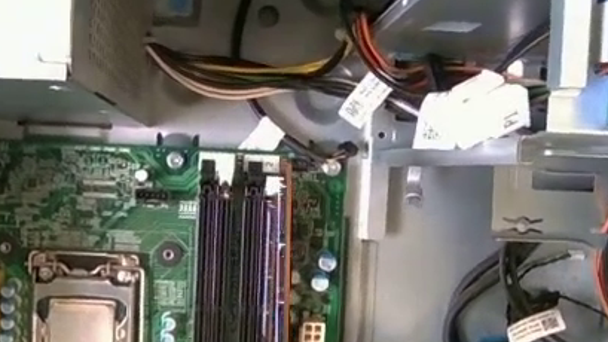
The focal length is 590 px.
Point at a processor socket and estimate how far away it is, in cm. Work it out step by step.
Pixel: (89, 293)
Opposite edges: (33, 326), (141, 323)
Size in the image = √((141 - 33)² + (326 - 323)²) = 108 px
Physical size ≈ 4.9 cm
Distance from the camera = focal length · physical size / size in the image = 590 · 4.9 / 108 = 26.8 cm
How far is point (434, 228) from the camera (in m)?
0.293
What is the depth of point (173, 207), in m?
0.271
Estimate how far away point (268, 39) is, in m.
0.279
